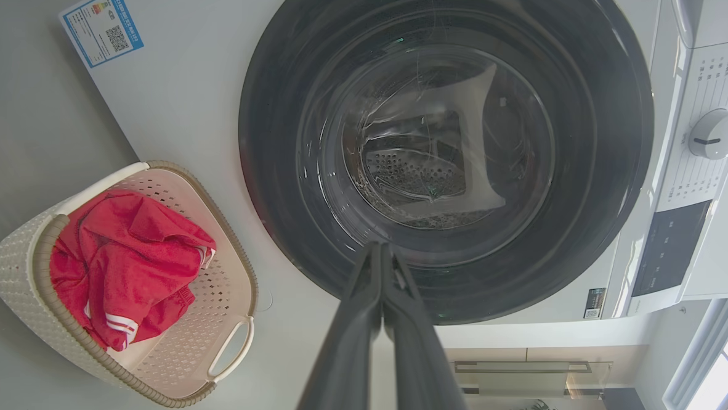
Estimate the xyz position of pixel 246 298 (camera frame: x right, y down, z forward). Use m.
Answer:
(-0.181, 0.146, 0.477)

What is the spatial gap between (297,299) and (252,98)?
34.2 cm

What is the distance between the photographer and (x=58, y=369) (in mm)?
342

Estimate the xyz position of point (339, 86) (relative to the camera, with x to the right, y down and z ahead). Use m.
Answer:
(-0.028, -0.138, 0.352)

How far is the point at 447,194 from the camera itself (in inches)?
16.49

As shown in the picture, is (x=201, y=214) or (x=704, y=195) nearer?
(x=704, y=195)

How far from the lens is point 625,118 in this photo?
27.9 cm

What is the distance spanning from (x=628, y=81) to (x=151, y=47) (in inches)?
20.10

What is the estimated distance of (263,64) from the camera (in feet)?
1.029

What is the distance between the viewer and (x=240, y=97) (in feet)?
1.110

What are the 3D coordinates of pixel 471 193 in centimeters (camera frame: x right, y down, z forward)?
(14.8, -1.4, 40.8)

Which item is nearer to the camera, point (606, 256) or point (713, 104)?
point (713, 104)

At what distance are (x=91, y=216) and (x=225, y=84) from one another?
0.678 ft

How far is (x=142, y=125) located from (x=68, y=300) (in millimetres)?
226

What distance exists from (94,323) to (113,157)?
0.744 feet

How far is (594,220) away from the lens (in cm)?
33.0

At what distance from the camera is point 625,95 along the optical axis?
0.884 feet

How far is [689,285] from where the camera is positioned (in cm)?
35.9

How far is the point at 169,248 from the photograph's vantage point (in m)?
0.379

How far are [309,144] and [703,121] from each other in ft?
1.357

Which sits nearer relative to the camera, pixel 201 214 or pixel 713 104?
pixel 713 104
